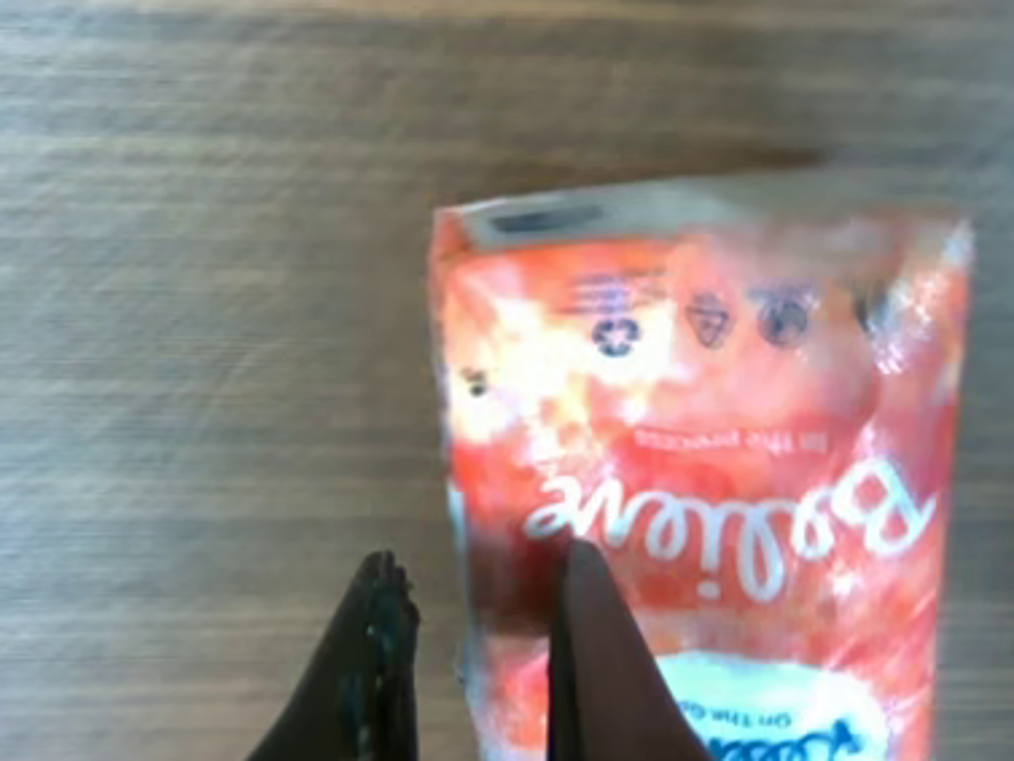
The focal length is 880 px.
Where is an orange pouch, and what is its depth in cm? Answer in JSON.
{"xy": [700, 329], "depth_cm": 8.3}
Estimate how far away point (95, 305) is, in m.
0.107
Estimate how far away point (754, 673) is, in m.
0.095
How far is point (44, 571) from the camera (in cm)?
11.7
